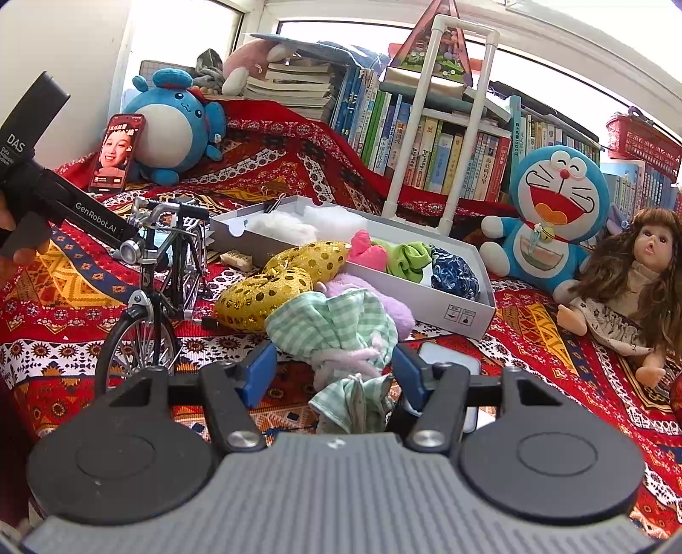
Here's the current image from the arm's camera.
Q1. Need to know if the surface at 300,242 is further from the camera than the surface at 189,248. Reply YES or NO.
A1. YES

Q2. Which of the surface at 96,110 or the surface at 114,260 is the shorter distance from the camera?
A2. The surface at 114,260

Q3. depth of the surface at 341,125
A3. Approx. 57.7 centimetres

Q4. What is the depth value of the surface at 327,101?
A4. Approx. 54.2 centimetres

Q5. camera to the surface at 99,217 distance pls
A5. Approx. 16.9 centimetres

